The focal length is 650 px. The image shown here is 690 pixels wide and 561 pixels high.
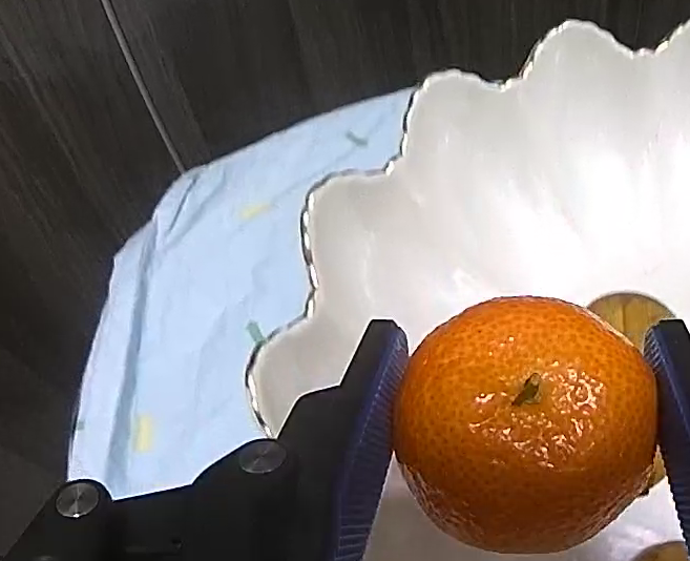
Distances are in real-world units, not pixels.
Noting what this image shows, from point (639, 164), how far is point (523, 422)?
187 mm

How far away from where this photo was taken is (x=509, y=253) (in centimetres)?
24.0

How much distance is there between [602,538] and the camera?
187 millimetres

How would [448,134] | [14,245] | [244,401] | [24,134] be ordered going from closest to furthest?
[448,134] → [244,401] → [24,134] → [14,245]

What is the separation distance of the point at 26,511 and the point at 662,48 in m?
0.620

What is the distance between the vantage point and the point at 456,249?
23.2 cm

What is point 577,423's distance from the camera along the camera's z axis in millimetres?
89

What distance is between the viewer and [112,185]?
1.297ft

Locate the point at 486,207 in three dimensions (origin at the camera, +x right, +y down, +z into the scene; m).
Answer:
(0.053, -0.027, 0.235)

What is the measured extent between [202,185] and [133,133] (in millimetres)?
99

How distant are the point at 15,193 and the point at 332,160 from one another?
203 mm

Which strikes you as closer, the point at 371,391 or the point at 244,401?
the point at 371,391

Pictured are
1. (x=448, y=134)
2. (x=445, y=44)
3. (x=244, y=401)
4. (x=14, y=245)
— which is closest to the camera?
(x=448, y=134)

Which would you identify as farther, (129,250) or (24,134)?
(24,134)

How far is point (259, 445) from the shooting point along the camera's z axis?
8.8 cm

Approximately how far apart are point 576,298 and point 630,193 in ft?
0.165

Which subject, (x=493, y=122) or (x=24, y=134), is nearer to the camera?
(x=493, y=122)

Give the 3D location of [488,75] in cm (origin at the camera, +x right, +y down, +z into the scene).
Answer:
(12.3, -18.0, 53.7)

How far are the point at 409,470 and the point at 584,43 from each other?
192mm

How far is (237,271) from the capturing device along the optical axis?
0.280 metres

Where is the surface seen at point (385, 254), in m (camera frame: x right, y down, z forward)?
(0.014, -0.009, 0.216)

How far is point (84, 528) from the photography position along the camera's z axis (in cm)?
7.5

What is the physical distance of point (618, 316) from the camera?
7.80 inches
